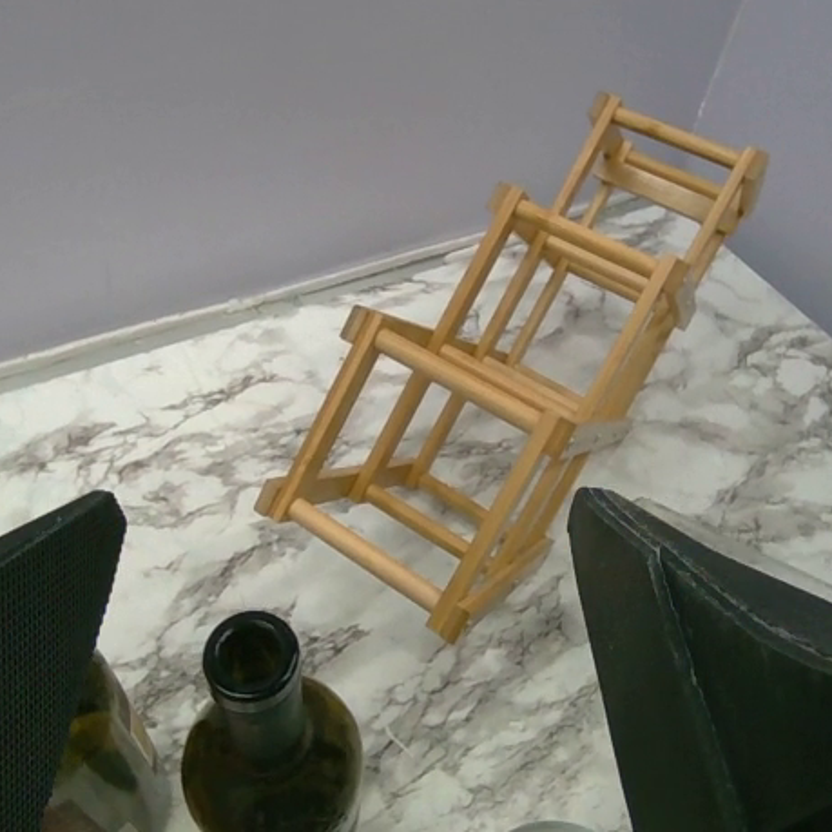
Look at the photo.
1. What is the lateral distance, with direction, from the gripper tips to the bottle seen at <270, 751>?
left: 3cm
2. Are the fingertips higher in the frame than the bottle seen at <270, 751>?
yes
